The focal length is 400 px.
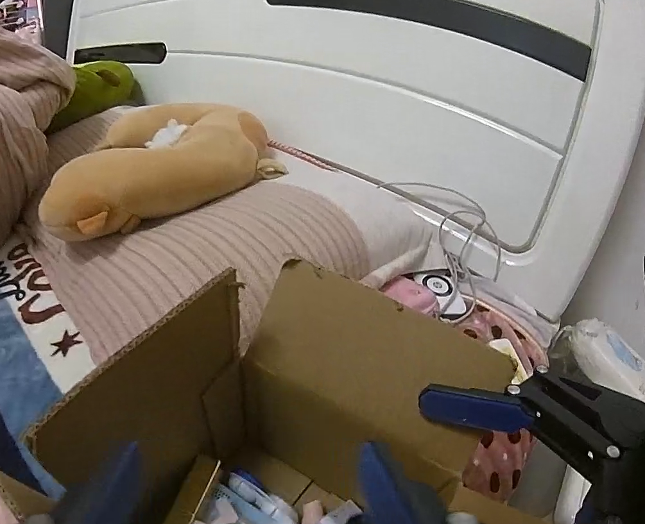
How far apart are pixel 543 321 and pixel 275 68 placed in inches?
23.00

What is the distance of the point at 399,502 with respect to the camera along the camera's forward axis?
80mm

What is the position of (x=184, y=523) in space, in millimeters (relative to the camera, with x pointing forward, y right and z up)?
(191, -81, -159)

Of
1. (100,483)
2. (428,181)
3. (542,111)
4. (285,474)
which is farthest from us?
(428,181)

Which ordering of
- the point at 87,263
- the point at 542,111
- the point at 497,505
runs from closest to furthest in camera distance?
1. the point at 497,505
2. the point at 87,263
3. the point at 542,111

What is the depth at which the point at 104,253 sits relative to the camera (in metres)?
0.391

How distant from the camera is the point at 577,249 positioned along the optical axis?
0.453 meters

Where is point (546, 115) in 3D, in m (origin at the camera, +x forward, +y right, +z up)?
(0.434, 0.299, 0.204)

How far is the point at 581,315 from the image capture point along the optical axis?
0.542 meters

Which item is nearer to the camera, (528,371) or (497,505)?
(497,505)

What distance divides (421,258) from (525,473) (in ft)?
0.982

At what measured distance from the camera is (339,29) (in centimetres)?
55.7

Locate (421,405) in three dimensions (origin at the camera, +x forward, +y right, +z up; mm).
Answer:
(187, 53, -70)

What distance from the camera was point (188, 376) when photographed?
192 mm

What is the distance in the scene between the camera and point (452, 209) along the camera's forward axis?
0.548m

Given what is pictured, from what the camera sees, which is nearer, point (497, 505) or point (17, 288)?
point (497, 505)

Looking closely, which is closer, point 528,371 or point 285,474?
point 285,474

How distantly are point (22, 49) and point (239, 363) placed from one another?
0.595 meters

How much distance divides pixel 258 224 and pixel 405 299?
179 mm

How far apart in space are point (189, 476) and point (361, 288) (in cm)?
16.4

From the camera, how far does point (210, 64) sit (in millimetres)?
717

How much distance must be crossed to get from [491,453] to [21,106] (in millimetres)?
716

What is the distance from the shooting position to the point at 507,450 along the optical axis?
1.096 ft
